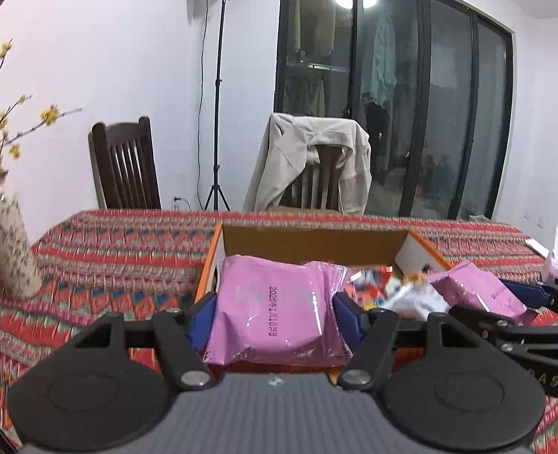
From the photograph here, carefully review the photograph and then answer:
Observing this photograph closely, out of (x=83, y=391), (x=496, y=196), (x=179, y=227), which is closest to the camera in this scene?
(x=83, y=391)

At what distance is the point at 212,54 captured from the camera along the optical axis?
1.417 meters

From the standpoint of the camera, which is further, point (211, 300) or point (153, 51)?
point (153, 51)

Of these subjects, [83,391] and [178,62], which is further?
[178,62]

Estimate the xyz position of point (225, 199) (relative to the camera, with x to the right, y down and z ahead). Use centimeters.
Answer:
(-36.1, -18.5, 182.4)

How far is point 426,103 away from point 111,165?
2129 millimetres

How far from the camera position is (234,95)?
5.226 feet

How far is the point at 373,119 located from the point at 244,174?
1.287 metres

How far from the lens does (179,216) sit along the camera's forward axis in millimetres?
605

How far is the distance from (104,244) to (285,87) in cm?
171.3

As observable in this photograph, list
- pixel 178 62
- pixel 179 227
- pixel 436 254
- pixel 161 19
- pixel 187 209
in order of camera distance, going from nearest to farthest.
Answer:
pixel 436 254 → pixel 179 227 → pixel 161 19 → pixel 178 62 → pixel 187 209

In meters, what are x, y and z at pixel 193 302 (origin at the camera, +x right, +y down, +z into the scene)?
(-0.113, 0.099, 0.342)

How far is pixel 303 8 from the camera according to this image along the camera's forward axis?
1.569 m

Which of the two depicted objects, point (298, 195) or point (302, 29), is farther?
point (302, 29)

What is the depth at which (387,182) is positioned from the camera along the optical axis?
7.522 ft

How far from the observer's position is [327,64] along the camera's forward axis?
1.786 metres

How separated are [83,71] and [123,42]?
275 mm

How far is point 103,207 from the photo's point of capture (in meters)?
0.711

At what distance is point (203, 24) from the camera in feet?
4.336

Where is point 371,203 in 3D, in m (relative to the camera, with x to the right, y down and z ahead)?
(0.841, -0.213, 2.395)

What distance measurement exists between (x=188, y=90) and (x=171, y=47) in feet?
1.121

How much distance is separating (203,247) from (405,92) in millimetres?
2298

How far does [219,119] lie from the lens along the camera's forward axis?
161.4cm
